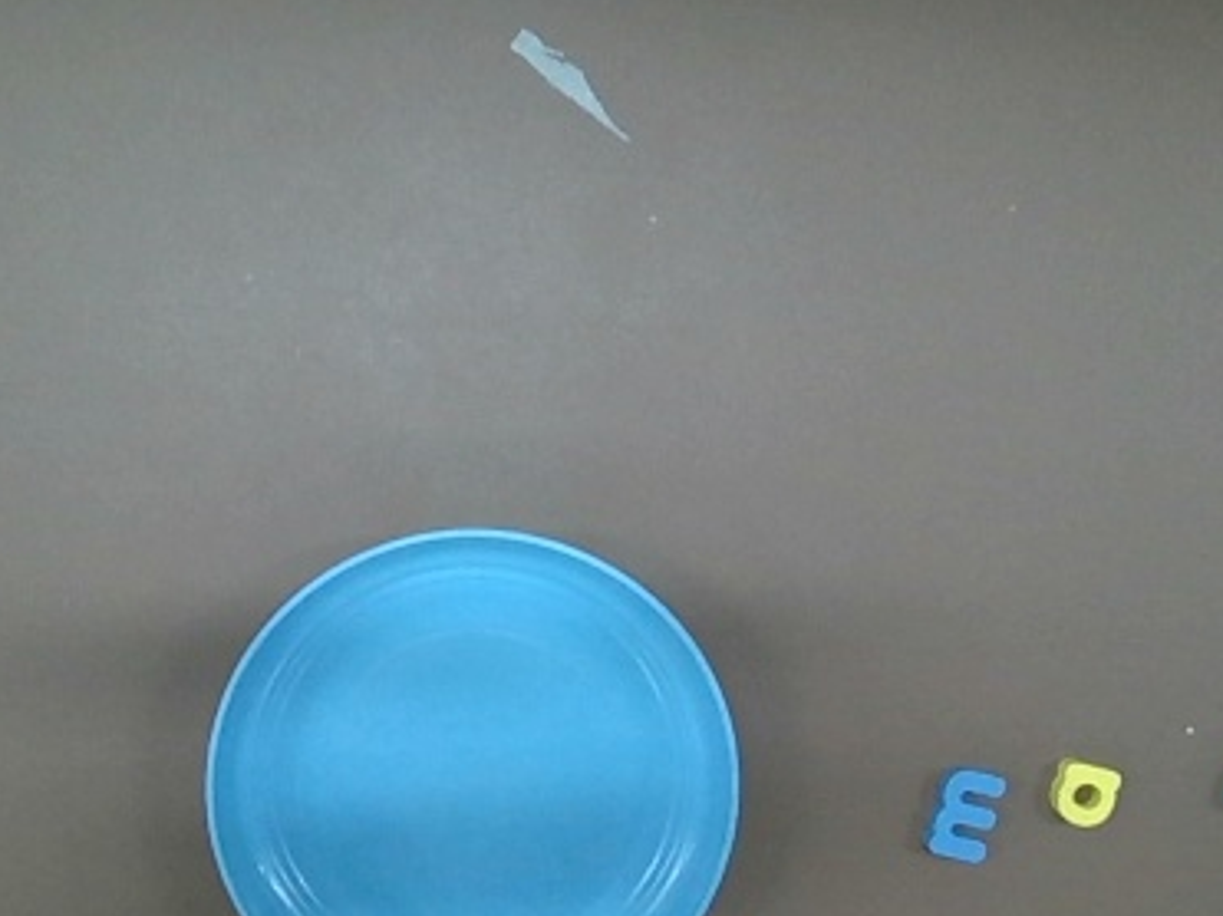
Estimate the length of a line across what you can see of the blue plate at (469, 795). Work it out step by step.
Physical size ≈ 19.7 cm
Opposite edges: (209, 787), (736, 787)
Apparent size = 736 − 209 = 527 px
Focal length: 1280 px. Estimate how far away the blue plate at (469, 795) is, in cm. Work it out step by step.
Depth = focal length × physical size ÷ apparent size = 1280 × 19.7 ÷ 527 = 47.8 cm
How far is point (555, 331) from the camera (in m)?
0.476
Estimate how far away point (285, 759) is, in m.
0.484
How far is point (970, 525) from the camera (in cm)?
49.8
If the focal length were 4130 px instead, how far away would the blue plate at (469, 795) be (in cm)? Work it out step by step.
Depth = focal length × physical size ÷ apparent size = 4130 × 19.7 ÷ 527 = 154.4 cm
